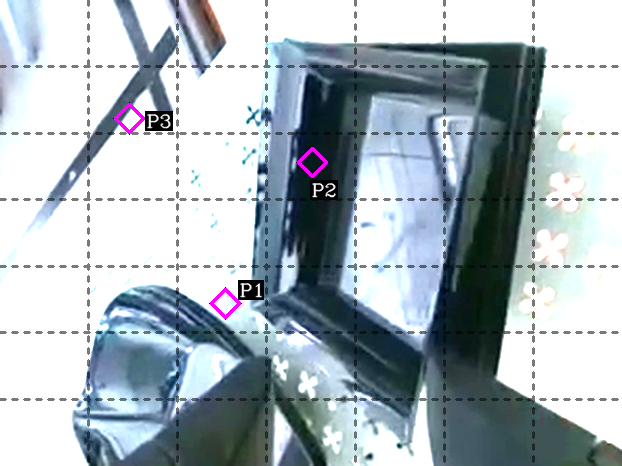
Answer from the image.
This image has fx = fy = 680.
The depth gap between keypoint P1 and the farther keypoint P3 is 189.7 centimetres.
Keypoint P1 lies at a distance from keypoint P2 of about 6.8 centimetres.
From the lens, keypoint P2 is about 15.4 centimetres away.
